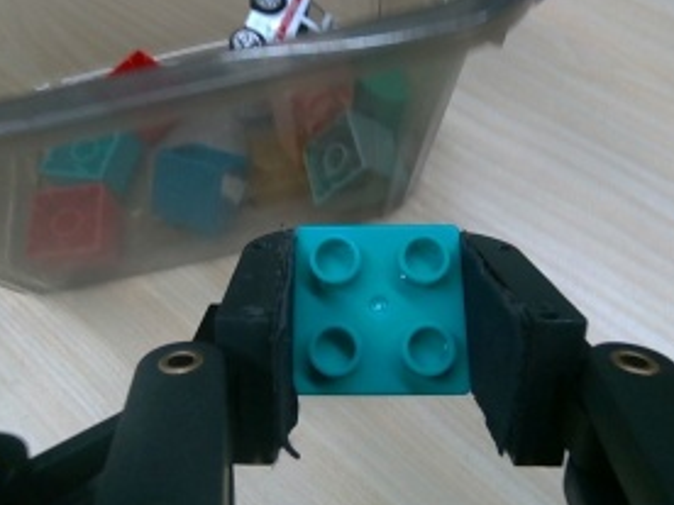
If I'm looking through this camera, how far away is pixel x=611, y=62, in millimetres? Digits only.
277

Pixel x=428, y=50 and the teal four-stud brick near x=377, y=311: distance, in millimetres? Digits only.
67

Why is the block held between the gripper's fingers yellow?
It isn't yellow; the block in the gripper is teal.

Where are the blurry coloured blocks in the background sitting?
They are inside the see-through plastic container.

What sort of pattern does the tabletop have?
It has a pale, streaky wood-grain pattern.

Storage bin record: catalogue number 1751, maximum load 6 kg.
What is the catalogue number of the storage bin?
It's 1751.

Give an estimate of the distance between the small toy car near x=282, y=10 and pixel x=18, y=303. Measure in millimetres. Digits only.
179

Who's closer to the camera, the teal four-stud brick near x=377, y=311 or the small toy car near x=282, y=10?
teal four-stud brick

